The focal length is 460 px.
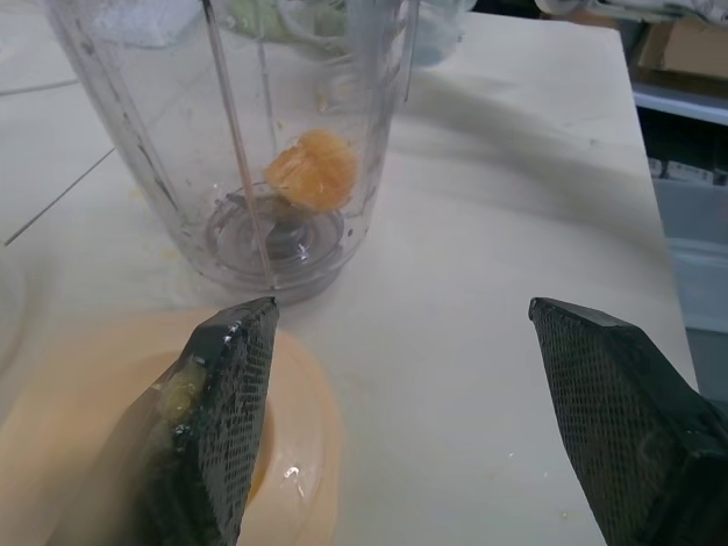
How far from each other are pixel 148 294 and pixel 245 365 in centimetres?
18.9

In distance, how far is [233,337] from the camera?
0.239ft

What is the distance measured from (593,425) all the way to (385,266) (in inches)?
7.27

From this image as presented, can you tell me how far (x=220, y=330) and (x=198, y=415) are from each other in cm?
1.8

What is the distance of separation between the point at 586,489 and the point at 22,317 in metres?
0.247

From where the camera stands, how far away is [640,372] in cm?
6.6

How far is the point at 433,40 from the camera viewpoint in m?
0.456

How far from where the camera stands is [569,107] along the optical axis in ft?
1.312

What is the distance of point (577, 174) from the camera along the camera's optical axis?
1.087 feet

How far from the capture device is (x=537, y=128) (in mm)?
372

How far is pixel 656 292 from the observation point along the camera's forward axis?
25.7cm

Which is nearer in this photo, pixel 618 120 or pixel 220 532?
pixel 220 532

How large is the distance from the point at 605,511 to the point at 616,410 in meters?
0.018

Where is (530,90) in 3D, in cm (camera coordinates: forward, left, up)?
(41.7, -15.2, 16.7)

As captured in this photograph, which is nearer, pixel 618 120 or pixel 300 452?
pixel 300 452

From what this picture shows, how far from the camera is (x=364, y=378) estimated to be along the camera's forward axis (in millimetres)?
208

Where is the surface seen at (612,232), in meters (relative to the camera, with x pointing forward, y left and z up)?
(0.289, -0.157, 0.026)

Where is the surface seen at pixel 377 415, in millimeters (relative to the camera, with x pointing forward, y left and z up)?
(194, -6, -60)

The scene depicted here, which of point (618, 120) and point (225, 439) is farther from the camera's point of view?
point (618, 120)

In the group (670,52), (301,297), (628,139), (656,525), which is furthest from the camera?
(670,52)

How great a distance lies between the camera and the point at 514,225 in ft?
0.943

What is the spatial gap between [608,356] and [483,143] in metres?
0.306

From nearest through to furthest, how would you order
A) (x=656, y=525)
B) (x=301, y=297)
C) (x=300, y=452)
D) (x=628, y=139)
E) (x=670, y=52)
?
(x=656, y=525) → (x=300, y=452) → (x=301, y=297) → (x=628, y=139) → (x=670, y=52)
